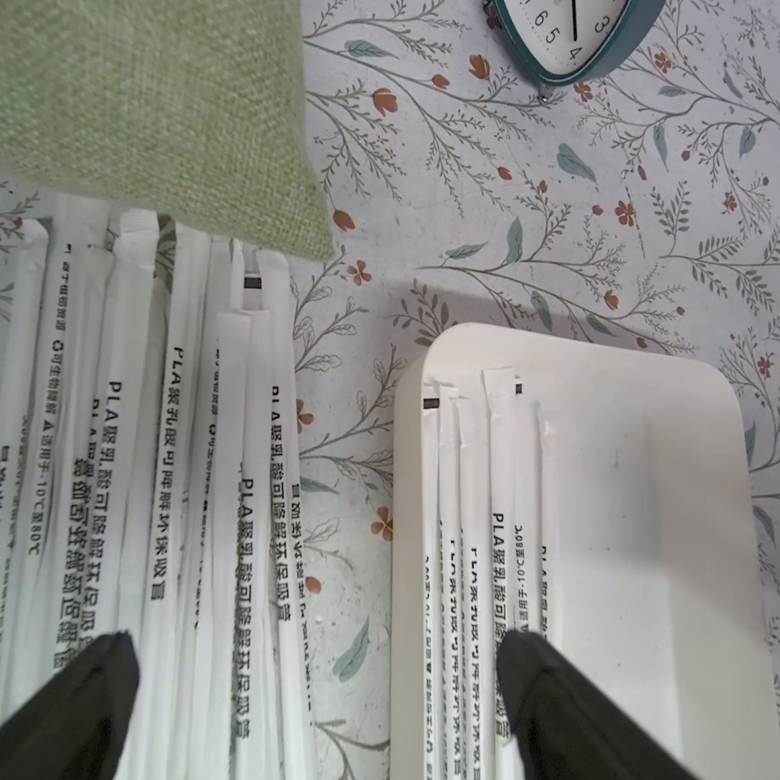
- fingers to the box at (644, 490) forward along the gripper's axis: 13.8 centimetres
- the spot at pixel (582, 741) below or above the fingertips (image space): Below
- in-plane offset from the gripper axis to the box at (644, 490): Right by 17.3 centimetres / down by 6.5 centimetres
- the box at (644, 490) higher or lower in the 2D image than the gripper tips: Higher
